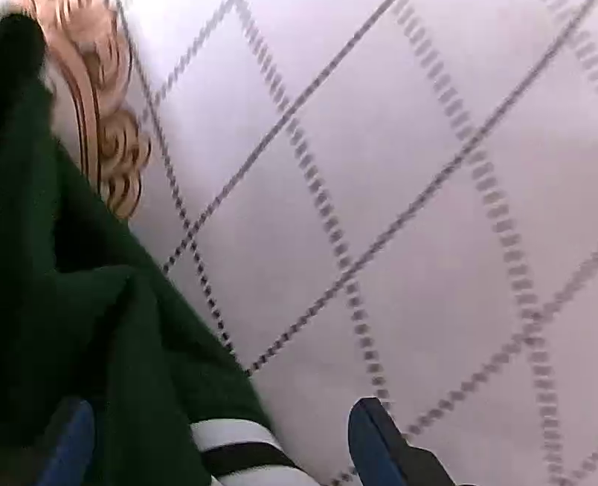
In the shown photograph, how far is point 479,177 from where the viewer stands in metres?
0.18

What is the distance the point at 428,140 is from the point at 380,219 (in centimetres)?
4.0

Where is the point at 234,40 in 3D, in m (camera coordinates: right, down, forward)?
(-0.028, -0.100, 0.208)

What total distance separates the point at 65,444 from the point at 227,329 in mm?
137

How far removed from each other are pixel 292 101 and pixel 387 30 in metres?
0.06

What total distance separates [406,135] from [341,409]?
124mm

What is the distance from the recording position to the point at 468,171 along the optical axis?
179 millimetres

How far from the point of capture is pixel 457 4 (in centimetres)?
17.5

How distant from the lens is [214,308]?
21.7 cm

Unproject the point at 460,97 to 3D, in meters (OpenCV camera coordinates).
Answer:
(0.070, -0.061, 0.179)

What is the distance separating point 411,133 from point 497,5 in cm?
7.5

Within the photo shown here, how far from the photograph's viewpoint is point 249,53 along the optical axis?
206 millimetres

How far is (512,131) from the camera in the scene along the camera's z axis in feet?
0.57

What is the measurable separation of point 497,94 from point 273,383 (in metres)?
0.17

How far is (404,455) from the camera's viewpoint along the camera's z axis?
85mm

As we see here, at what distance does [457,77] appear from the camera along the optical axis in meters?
0.18

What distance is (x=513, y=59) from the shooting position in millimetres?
170

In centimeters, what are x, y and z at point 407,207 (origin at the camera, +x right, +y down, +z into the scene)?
(4.6, -1.5, 18.9)
